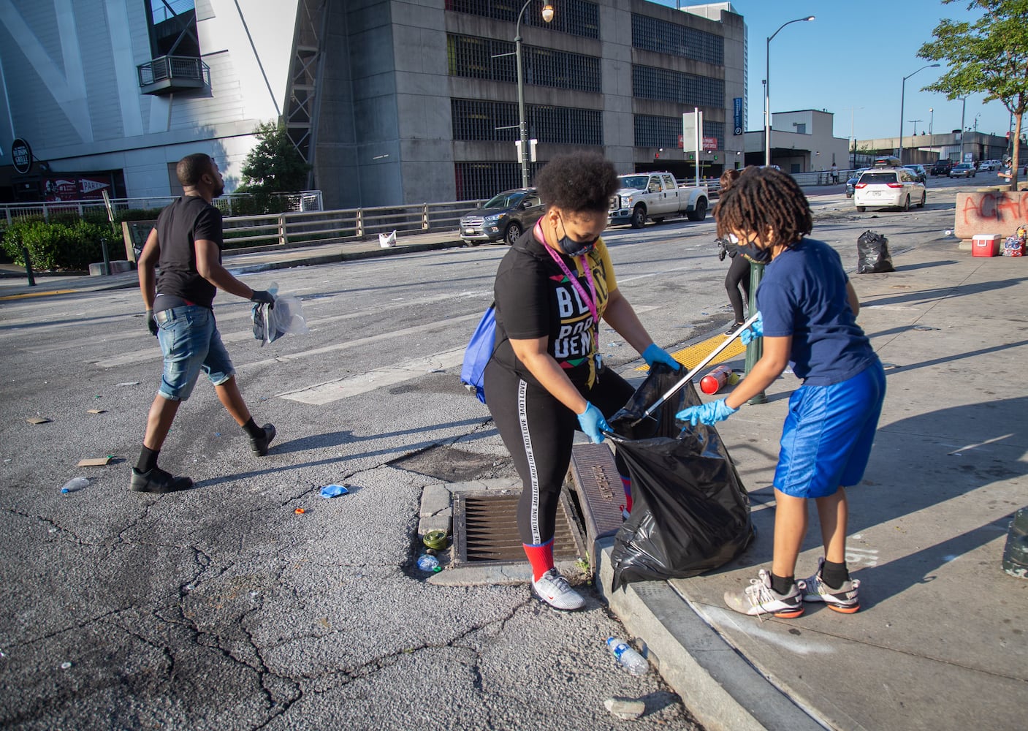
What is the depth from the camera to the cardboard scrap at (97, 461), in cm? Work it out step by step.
Edge pixels: (77, 463), (111, 460)
True size parallel to the image plane ≈ 22.7 cm
Apparent size = √((111 − 77)² + (463 − 460)²) = 34 px
Focal length ≈ 740 px
Distance from the camera = focal length × true size ÷ apparent size = 740 × 22.7 ÷ 34 = 494.1 cm
